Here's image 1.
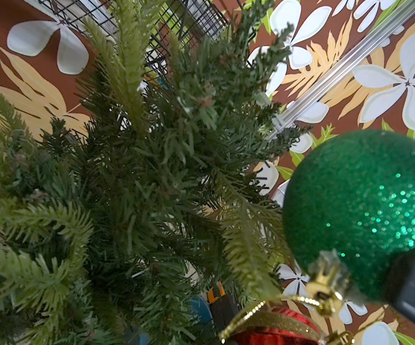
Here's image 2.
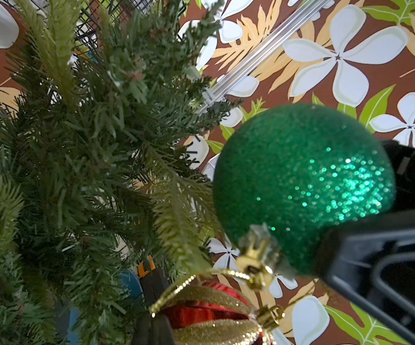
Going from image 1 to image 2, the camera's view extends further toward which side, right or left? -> right
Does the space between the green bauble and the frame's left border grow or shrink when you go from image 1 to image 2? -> shrink
